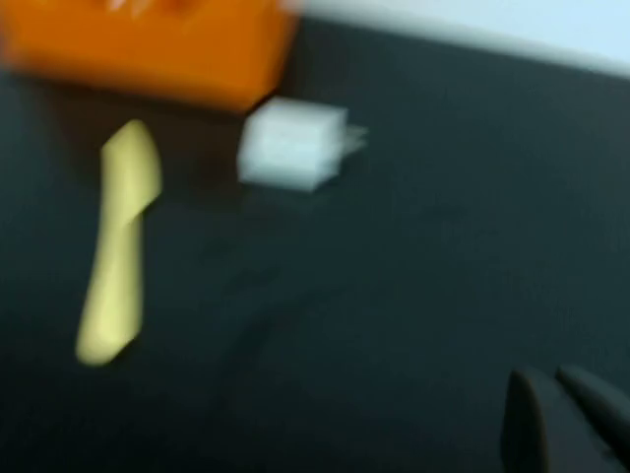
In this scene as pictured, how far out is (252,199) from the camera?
1.272 feet

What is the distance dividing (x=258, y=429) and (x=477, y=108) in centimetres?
29.5

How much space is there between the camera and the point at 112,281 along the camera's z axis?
34.4 cm

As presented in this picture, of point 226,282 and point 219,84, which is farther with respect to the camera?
point 219,84

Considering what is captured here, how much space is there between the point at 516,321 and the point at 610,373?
5.8 centimetres

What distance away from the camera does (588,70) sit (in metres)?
0.499

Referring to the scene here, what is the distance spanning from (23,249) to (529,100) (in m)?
0.377

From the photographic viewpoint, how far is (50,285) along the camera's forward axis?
33.9 centimetres

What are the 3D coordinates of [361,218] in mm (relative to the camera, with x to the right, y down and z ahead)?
(32, -20, 387)

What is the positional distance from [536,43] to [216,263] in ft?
1.141

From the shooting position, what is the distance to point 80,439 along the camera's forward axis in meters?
0.294

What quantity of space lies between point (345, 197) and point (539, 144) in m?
0.159

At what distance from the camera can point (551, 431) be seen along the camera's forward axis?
90 millimetres

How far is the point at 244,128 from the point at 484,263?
0.189 m

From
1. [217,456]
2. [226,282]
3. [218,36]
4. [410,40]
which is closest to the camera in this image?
[217,456]

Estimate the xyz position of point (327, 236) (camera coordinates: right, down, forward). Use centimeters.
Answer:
(0.9, -0.9, 37.7)

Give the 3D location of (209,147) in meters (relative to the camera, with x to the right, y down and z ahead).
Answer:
(-0.072, -0.070, 0.411)

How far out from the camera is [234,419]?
307 mm

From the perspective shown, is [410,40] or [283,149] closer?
[283,149]

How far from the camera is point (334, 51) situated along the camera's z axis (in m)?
0.483

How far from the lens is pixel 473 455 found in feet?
1.011

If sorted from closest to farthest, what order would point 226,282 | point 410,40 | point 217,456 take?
point 217,456 → point 226,282 → point 410,40

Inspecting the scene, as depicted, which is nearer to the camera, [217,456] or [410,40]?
[217,456]
